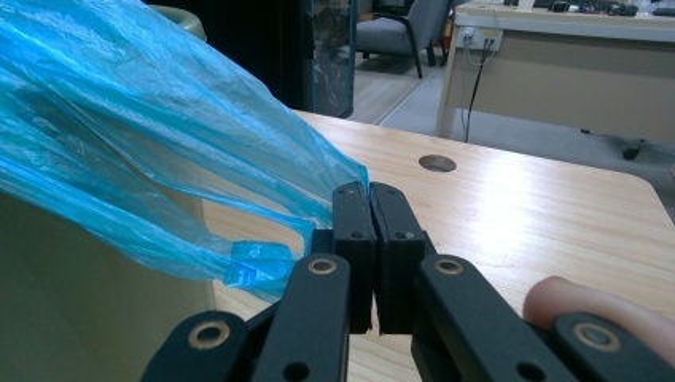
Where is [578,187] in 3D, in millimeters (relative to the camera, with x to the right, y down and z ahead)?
(299, -6, 422)

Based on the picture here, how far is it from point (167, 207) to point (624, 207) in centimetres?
46.8

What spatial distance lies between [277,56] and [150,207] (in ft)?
4.830

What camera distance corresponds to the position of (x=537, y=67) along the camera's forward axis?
137.1 centimetres

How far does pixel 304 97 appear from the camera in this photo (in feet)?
5.274

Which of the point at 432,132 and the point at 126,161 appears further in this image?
the point at 432,132

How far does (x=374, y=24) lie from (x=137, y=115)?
341.6 cm

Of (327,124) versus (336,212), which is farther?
(327,124)

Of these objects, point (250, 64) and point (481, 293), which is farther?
point (250, 64)

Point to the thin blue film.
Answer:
(159, 159)

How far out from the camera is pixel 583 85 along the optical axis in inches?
52.53

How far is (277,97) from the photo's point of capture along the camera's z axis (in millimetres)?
1551

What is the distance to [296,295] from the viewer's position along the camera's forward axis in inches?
2.42

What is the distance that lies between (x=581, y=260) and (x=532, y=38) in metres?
1.328

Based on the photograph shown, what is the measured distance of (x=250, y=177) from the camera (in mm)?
110

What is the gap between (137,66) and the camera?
0.105 meters

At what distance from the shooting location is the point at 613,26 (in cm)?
120.9

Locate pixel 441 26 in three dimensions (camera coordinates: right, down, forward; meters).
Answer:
(1.098, -1.719, 3.563)
